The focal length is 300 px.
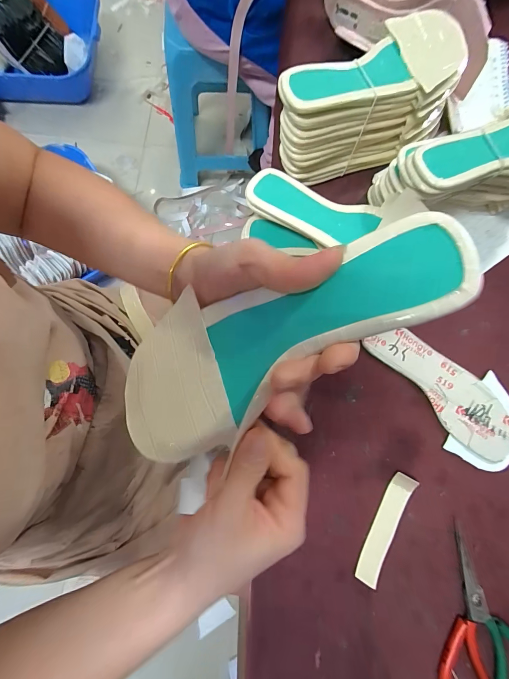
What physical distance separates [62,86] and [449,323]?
1637mm

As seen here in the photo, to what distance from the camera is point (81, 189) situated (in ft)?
0.806

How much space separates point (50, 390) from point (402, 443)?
37.8 cm

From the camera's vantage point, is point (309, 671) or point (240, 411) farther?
point (309, 671)

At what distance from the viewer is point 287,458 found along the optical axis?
0.188 m

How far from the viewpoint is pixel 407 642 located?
12.51 inches

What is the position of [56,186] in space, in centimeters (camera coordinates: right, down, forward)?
(-16.0, -12.4, 24.1)

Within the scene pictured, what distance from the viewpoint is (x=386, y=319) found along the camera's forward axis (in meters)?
0.162

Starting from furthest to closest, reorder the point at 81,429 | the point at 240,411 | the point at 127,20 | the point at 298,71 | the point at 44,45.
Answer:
1. the point at 127,20
2. the point at 44,45
3. the point at 298,71
4. the point at 81,429
5. the point at 240,411

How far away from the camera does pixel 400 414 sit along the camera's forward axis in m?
0.367

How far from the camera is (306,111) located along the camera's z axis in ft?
1.078

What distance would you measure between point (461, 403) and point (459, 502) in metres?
0.114

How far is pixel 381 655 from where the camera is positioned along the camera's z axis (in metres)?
0.316

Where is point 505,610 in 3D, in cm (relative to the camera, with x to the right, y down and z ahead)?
(27.3, 29.4, 32.4)

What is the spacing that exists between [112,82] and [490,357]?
66.64 inches

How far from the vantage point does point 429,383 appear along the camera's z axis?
37.2 cm

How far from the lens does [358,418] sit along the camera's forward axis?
36.7 centimetres

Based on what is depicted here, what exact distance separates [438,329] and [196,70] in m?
0.938

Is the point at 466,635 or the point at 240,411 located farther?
the point at 466,635

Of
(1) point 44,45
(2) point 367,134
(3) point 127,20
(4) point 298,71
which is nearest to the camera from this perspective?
(4) point 298,71

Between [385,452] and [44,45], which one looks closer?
[385,452]

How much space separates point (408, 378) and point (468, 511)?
0.164 m

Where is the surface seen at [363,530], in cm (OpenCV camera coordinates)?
(12.2, 21.5, 33.5)
